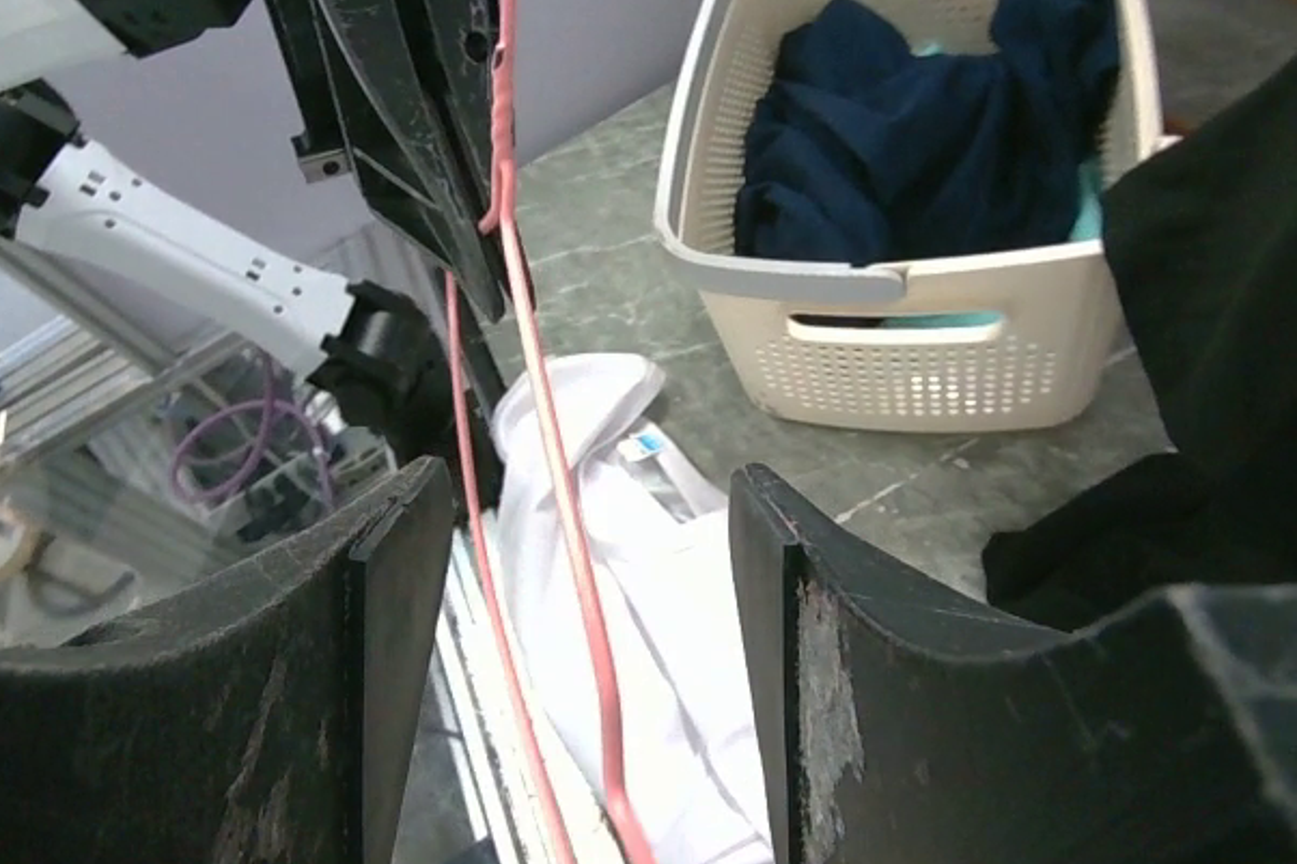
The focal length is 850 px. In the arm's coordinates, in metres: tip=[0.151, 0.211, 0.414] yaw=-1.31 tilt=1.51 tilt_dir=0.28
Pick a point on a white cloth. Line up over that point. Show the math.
White cloth: at (662, 569)
Going straight down, the gripper lands at: (852, 807)
Offset right in the image ≈ -0.097 m
Offset up in the image ≈ 0.139 m
Image right, in the arm's axes = (cos(yaw), sin(yaw)) = (cos(-1.31), sin(-1.31)) = (0.258, -0.966)
Image up, in the arm's axes = (-sin(yaw), cos(yaw)) = (0.966, 0.258)
Move = offset right × image right + offset up × image up = -0.097 × (0.258, -0.966) + 0.139 × (0.966, 0.258) = (0.109, 0.130) m
Goal = tip + move = (0.151, 0.211) + (0.109, 0.130) = (0.260, 0.341) m
Distance to move = √(0.109² + 0.130²) = 0.170 m
Lined up already (within 0.02 m)? 0.170 ≥ 0.02, so no
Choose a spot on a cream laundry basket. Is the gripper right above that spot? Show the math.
Cream laundry basket: at (1026, 369)
Going straight down, the gripper lands at: (852, 807)
Offset right in the image ≈ 0.137 m
Offset up in the image ≈ 0.204 m
Image right, in the arm's axes = (cos(yaw), sin(yaw)) = (cos(-1.31), sin(-1.31)) = (0.258, -0.966)
Image up, in the arm's axes = (-sin(yaw), cos(yaw)) = (0.966, 0.258)
Move = offset right × image right + offset up × image up = 0.137 × (0.258, -0.966) + 0.204 × (0.966, 0.258) = (0.232, -0.080) m
Goal = tip + move = (0.151, 0.211) + (0.232, -0.080) = (0.383, 0.131) m
Distance to move = √(0.232² + (-0.080)²) = 0.245 m
Lined up (within 0.02 m)? 0.245 ≥ 0.02, so no
